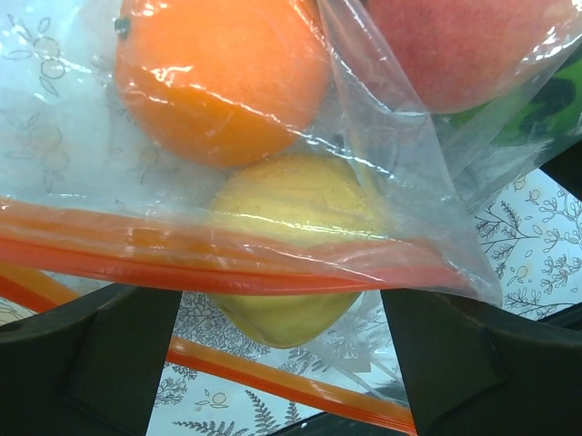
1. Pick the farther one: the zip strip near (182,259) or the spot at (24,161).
the spot at (24,161)
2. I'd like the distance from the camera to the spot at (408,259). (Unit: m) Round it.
about 0.12 metres
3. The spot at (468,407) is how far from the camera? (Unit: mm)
about 79 millimetres
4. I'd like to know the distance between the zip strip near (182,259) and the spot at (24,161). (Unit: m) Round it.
about 0.10 metres
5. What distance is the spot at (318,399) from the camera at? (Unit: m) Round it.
about 0.19 metres
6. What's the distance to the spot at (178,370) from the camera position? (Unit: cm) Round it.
about 19 centimetres
